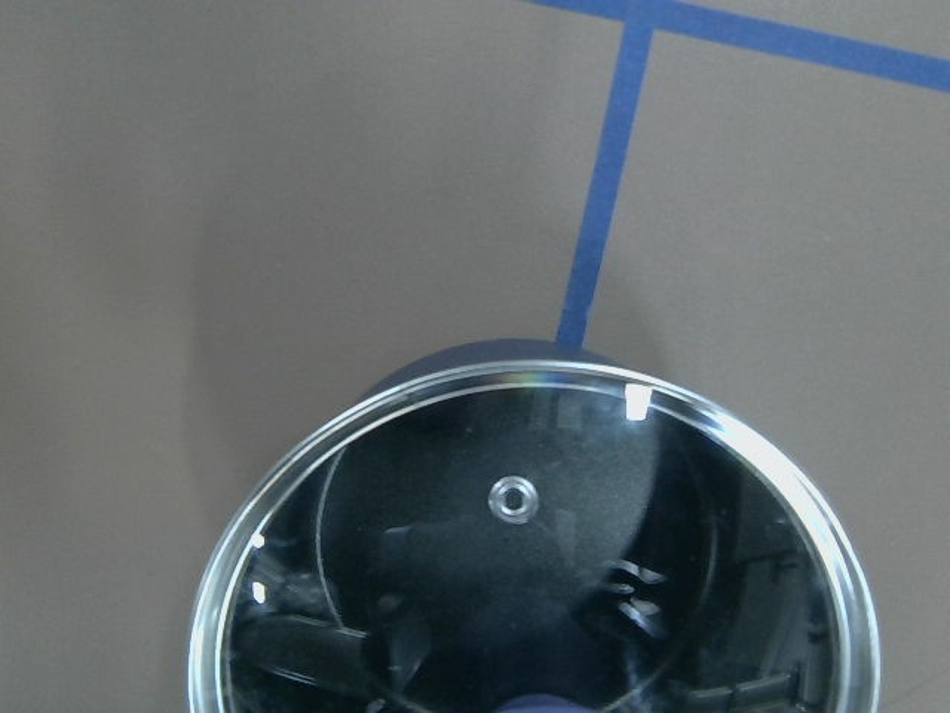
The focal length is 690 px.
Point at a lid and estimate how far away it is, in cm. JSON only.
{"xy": [536, 535], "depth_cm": 23.7}
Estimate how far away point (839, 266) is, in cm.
24.4
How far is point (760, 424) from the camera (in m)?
0.255
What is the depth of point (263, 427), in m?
0.254
